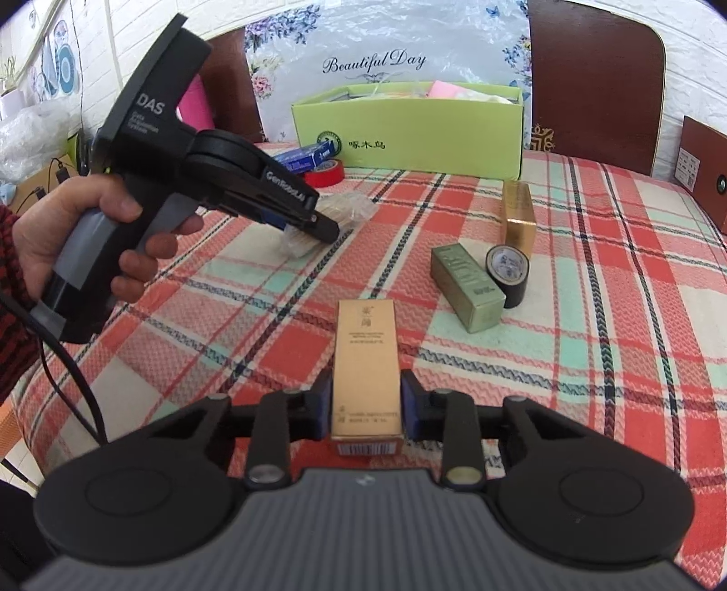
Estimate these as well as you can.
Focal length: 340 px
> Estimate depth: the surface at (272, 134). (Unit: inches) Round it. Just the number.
23
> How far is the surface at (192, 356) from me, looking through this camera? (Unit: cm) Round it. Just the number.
20
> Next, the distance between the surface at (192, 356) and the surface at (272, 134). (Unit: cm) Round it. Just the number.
53
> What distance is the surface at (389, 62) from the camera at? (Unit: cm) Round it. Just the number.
42
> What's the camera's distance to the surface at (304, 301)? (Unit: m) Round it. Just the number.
0.23
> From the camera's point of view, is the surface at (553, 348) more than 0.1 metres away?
Yes
